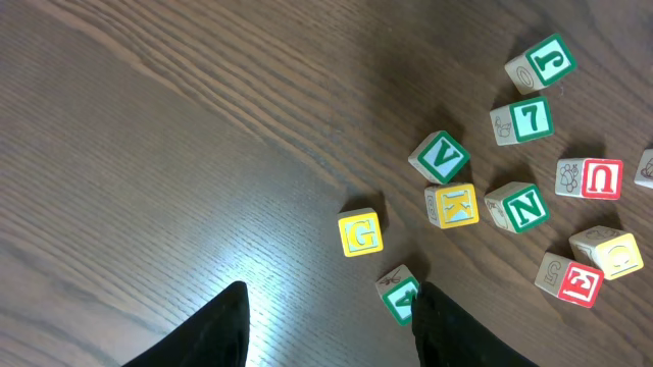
The yellow-topped cube at pixel (359,225) — how far ahead of the fingertips along the approach axis?
Options: 60.5 centimetres | 14.1 centimetres | 29.2 centimetres
14.1 centimetres
Identify whether the yellow-topped cube at pixel (359,225) is left or right of the gripper in the image.
Options: left | right
right
